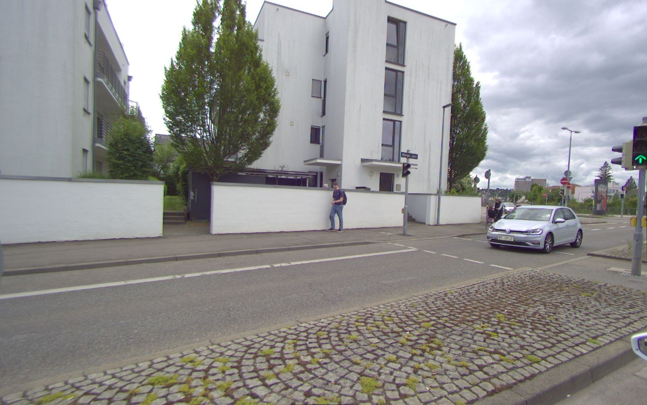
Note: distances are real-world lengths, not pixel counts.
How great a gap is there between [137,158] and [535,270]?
12.2 m

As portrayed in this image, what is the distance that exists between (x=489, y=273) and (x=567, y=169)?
1280 inches

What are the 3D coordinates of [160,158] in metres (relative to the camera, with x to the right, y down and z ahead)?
(-18.80, -5.08, 37.69)

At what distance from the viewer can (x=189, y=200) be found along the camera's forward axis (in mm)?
14115

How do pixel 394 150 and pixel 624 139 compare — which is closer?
pixel 624 139

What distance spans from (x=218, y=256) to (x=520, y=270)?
656cm

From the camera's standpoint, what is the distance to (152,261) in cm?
706

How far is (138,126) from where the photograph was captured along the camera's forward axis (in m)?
12.1

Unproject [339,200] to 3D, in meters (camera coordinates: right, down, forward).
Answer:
(0.52, -0.16, 13.25)

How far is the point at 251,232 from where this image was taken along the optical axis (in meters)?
11.2

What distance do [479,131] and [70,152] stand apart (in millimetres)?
22426

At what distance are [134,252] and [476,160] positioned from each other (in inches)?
866

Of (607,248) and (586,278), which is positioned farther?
(607,248)

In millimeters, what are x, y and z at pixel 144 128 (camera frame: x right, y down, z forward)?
(-6830, -2753, 12503)

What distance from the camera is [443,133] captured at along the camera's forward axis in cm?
2155

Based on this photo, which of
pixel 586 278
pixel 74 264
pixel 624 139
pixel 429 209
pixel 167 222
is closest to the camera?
pixel 586 278

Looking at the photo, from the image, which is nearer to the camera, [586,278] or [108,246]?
[586,278]

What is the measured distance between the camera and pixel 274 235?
10.9 metres

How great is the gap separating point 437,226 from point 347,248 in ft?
26.8

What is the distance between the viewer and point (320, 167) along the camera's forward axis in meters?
21.1

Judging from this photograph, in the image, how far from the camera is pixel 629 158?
23.0ft

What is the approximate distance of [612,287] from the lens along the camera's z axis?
546 cm

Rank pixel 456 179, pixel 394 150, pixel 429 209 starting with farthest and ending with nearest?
pixel 456 179 > pixel 394 150 > pixel 429 209
